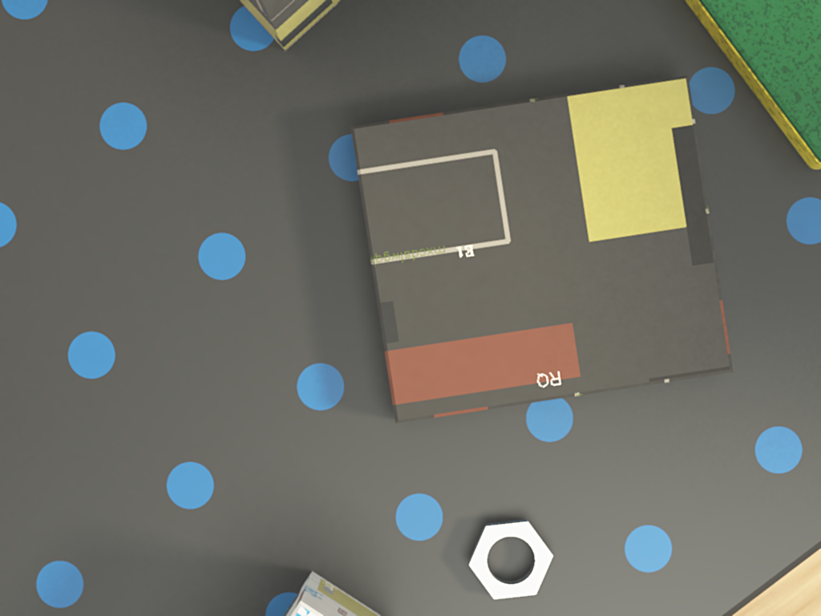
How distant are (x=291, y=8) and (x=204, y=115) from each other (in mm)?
76

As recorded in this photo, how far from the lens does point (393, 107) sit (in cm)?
76.2

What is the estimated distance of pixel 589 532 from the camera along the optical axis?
762 millimetres

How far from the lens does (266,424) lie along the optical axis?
0.762 metres

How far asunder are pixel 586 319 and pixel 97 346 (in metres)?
0.132

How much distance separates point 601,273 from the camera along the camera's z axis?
2.413 ft

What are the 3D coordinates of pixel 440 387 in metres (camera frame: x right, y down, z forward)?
(0.008, 0.021, 0.735)

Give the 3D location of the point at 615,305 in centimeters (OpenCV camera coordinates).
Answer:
(5.3, -0.1, 73.5)

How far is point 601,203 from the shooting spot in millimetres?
735

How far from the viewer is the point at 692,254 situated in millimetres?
735

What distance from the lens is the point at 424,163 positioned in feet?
2.413

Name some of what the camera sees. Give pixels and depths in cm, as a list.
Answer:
- nut (519,585): 75.2 cm

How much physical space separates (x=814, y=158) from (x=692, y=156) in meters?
0.034

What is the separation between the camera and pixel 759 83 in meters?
0.743

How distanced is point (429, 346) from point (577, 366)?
39 millimetres
